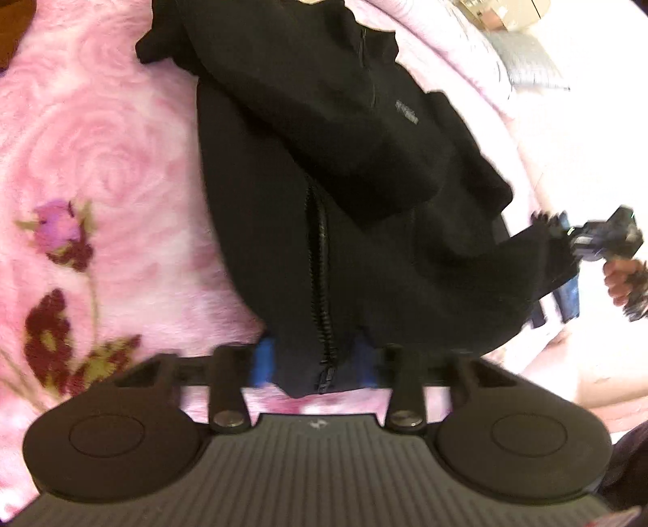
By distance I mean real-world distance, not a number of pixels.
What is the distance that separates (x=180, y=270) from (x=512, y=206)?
2.863 feet

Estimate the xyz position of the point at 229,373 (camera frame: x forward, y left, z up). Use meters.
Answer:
(0.081, 0.026, -0.033)

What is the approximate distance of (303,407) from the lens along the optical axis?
0.189 meters

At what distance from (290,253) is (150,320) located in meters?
0.093

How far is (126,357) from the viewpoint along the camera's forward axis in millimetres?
135

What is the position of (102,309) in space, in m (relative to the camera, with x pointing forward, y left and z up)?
(0.135, 0.120, -0.028)

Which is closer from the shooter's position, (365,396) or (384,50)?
(365,396)

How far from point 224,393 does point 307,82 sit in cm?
20.0

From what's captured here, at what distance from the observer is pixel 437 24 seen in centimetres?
66.6

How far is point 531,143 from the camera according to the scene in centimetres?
104.6

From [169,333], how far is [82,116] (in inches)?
6.57

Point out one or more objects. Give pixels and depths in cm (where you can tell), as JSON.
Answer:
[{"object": "black zip-up jacket", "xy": [324, 183]}, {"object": "pink rose-patterned blanket", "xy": [101, 162], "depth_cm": 15.4}, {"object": "zipper", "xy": [318, 284]}]

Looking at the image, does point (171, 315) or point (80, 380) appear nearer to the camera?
point (80, 380)

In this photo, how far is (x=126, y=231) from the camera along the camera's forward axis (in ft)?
0.516

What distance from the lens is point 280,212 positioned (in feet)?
0.593

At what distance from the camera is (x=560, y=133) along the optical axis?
0.980 metres

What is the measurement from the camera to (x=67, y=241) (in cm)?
13.0

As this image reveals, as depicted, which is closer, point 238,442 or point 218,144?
point 238,442
